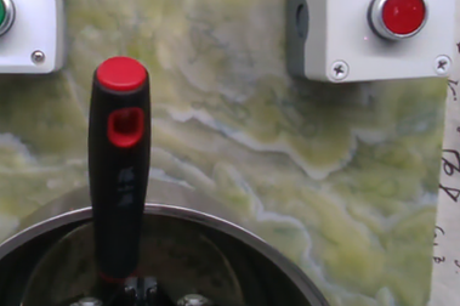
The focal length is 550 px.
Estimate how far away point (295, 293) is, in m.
0.281
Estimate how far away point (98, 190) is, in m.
0.225
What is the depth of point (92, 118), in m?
0.202
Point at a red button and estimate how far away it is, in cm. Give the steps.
Position in the image: (404, 9)
Endpoints: (381, 12), (425, 12)
Size in the image = 425 - 381 = 44 px
True size ~ 2.4 cm
Depth = focal length * true size / size in the image = 550 * 2.4 / 44 = 30.0 cm
